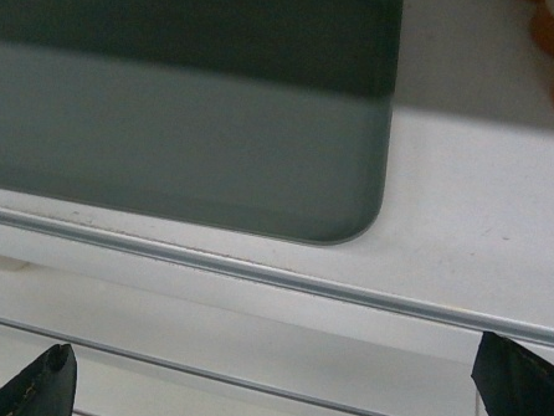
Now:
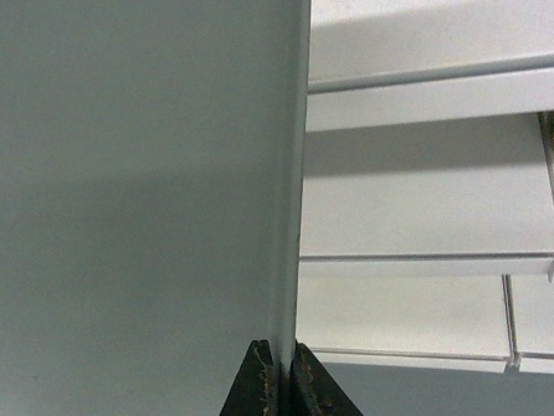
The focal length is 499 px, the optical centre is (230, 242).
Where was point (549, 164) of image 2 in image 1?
hidden
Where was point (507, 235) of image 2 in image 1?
[429, 404]
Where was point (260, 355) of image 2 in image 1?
on the gripper
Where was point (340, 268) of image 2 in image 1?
[252, 396]
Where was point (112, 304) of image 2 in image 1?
out of view
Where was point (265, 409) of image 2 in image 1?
on the gripper
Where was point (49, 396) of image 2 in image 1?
out of view
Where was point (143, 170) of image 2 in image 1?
out of view
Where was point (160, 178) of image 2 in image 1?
out of view
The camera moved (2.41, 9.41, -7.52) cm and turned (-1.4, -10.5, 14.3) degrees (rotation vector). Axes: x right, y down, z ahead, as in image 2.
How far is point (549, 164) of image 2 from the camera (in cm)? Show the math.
In image 1: hidden, so can't triangulate
Estimated depth ≈ 55.3 cm
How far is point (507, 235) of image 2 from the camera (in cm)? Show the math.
In image 1: (429, 404)
Lens distortion: small
Without the rotation = (429, 404) rotated by (1.4, 10.5, -14.3) degrees = (579, 336)
Shift in y = 336 - 235 = 101 px
Pixels from centre = 336 - 242 = 94 px
Depth = (focal length * move down - pixels from centre * move ahead) / shift = (499 * 9.41 - 94 * (-7.52)) / 101 = (4695.59 - (-706.88)) / 101 = 5402.47 / 101 = 53.5 cm
